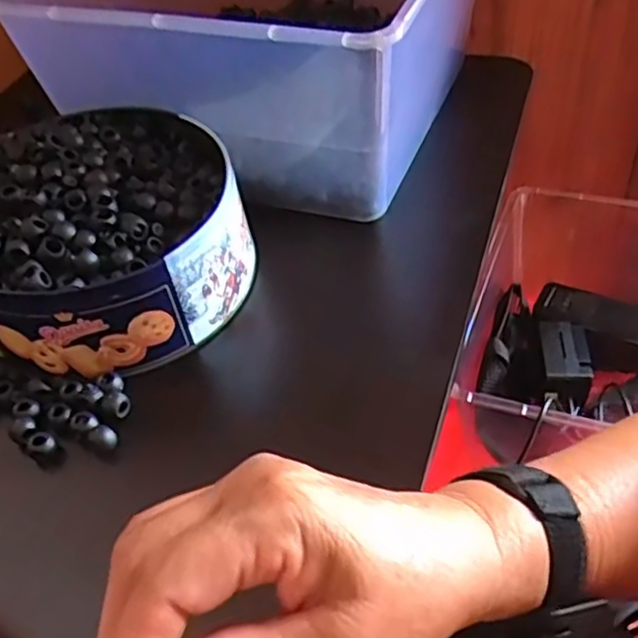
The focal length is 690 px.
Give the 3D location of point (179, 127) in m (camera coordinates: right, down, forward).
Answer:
(-0.096, -0.132, 0.493)

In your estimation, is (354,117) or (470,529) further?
(354,117)

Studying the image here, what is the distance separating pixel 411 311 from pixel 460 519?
29.8 cm

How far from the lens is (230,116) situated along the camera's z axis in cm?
47.6

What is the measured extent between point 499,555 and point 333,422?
0.338 m

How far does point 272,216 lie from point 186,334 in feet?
0.468

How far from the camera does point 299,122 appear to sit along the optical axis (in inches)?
17.99

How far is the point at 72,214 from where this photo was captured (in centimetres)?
41.6

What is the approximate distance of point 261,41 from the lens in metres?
0.405

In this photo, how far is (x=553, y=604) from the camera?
9.71 inches

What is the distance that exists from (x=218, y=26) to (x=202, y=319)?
0.556ft

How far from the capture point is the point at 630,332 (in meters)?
0.701

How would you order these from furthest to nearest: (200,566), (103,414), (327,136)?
(327,136) > (103,414) > (200,566)

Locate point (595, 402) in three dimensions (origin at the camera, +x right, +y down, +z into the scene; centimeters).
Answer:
(29.4, 8.9, 71.9)

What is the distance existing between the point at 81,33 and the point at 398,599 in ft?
1.317

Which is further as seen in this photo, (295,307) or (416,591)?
(295,307)

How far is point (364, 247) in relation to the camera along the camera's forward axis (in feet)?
1.686

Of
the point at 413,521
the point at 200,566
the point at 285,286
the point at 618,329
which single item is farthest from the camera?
the point at 618,329

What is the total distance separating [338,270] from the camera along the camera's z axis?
529mm

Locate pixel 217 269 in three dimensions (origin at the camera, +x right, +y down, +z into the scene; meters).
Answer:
(-0.060, -0.029, 0.417)

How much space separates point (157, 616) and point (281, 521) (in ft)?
0.139

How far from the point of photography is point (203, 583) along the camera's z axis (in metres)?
0.192

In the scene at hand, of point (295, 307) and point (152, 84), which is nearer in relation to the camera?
point (152, 84)
